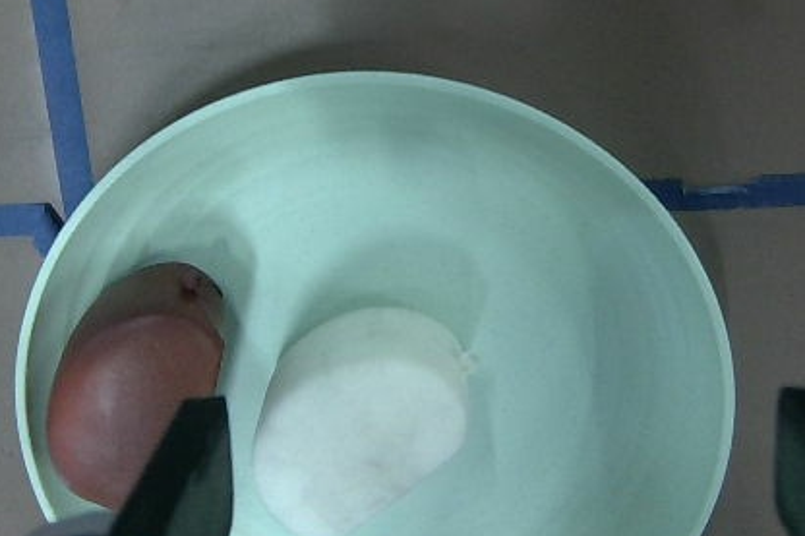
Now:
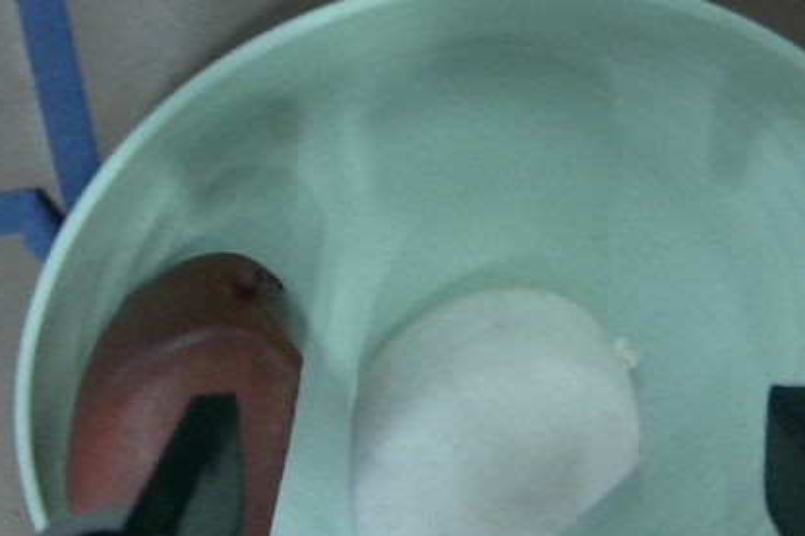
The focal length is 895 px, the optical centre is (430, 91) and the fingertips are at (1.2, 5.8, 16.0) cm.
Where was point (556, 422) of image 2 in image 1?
[401, 407]
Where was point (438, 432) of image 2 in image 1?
[314, 406]
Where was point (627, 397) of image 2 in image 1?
[459, 394]
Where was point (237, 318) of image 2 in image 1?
[179, 310]
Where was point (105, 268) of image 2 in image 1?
[89, 267]
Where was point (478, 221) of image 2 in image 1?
[373, 261]
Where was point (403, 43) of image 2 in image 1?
[319, 118]
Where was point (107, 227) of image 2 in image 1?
[91, 237]
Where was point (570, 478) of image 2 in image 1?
[410, 450]
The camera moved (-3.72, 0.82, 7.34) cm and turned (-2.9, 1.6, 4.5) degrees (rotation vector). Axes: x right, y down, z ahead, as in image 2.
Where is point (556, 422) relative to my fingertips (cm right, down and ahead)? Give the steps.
In image 1: (401, 407)
Lens distortion: small
Corrected for the turn = (401, 407) rotated by (2.9, -1.6, -4.5) degrees = (399, 359)
Shift in x = 399 - 556 = -157 px
Pixels from centre = 399 - 430 = -31 px
Depth = (focal length * move right - pixels from centre * move ahead) / shift = (895 * (-3.72) - (-31) * 7.34) / (-157) = (-3329.4 - (-227.54)) / (-157) = -3101.86 / (-157) = 19.8 cm
Right of the camera = (x - centre x) * depth / focal length = (556 - 430) * 19.8 / 895 = 2.8 cm
Down from the camera = (y - centre y) * depth / focal length = (422 - 91) * 19.8 / 895 = 7.3 cm
From the fingertips = (right, down, depth) - fingertips = (2.8, 7.3, 19.8) - (1.2, 5.8, 16.0) = (1.6, 1.5, 3.8) cm
Would closing now pinch that exact spot? no
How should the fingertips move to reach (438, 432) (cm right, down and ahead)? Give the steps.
In image 1: (314, 406)
Lens distortion: small
Corrected for the turn = (314, 406) rotated by (2.9, -1.6, -4.5) degrees = (314, 366)
Shift in x = 314 - 438 = -124 px
Pixels from centre = 314 - 430 = -116 px
Depth = (focal length * move right - pixels from centre * move ahead) / shift = (895 * (-3.72) - (-116) * 7.34) / (-124) = (-3329.4 - (-851.44)) / (-124) = -2477.96 / (-124) = 20.0 cm
Right of the camera = (x - centre x) * depth / focal length = (438 - 430) * 20.0 / 895 = 0.2 cm
Down from the camera = (y - centre y) * depth / focal length = (432 - 91) * 20.0 / 895 = 7.6 cm
From the fingertips = (right, down, depth) - fingertips = (0.2, 7.6, 20.0) - (1.2, 5.8, 16.0) = (-1.0, 1.8, 4.0) cm
Would closing now pinch that exact spot? no
